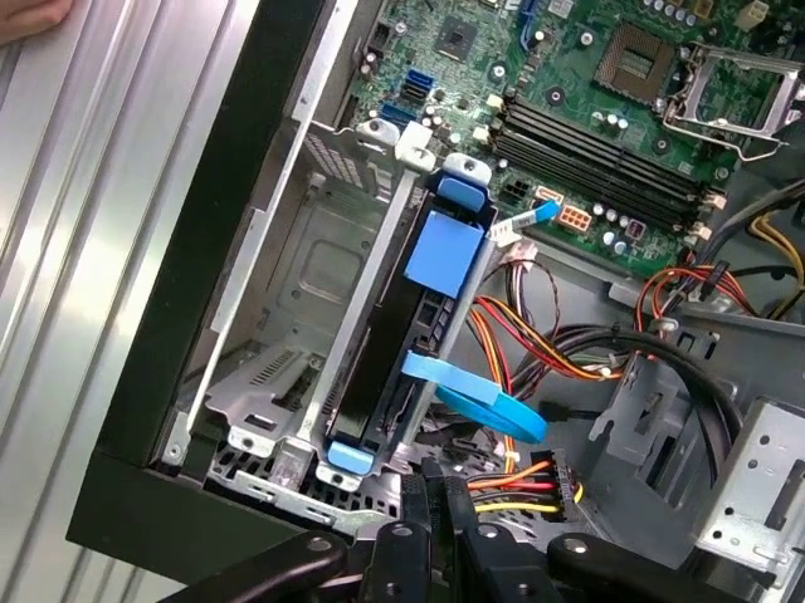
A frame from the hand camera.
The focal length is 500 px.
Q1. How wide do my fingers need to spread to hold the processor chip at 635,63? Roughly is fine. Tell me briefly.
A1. Side to side, the width of the processor chip at 635,63 is about 4 cm.

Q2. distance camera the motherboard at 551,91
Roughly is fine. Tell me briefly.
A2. Along the camera's viewing axis, the motherboard at 551,91 is 31 cm out.

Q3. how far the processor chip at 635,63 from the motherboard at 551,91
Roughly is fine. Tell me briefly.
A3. Going straight from the processor chip at 635,63 to the motherboard at 551,91 covers 6 cm.

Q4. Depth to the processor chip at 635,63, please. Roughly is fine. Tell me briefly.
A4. Relative to the camera, the processor chip at 635,63 sits at a depth of 31 cm.

